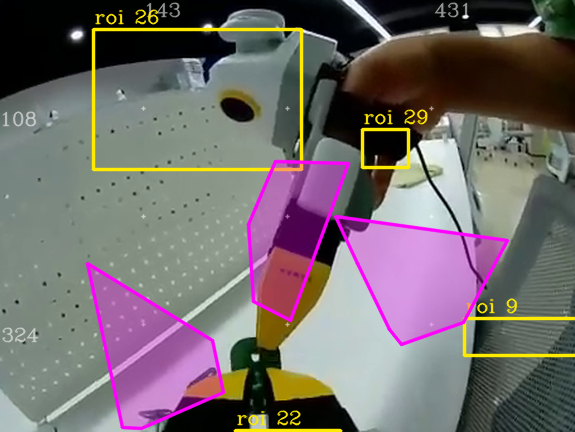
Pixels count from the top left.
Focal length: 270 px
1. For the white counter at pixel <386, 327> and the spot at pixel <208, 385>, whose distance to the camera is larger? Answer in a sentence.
The white counter at pixel <386, 327> sits farther back.
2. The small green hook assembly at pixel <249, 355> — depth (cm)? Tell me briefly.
About 11 cm from the camera.
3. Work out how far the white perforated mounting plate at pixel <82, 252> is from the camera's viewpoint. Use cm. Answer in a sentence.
Its depth is about 28 cm.
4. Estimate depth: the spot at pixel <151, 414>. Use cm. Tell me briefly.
Depth: 20 cm.
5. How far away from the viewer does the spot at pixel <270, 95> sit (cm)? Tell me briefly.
Looks like 14 cm.
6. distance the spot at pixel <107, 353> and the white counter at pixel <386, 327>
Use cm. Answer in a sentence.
It's about 39 cm.
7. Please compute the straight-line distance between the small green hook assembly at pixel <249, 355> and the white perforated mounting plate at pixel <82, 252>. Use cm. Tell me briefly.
About 31 cm, straight-line.
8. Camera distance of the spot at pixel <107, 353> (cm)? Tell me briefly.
Estimated at 29 cm.
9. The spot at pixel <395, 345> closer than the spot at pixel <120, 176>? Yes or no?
yes
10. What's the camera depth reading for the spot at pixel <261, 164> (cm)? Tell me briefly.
Maybe 57 cm.
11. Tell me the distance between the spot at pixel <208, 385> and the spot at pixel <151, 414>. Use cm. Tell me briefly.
About 23 cm, straight-line.
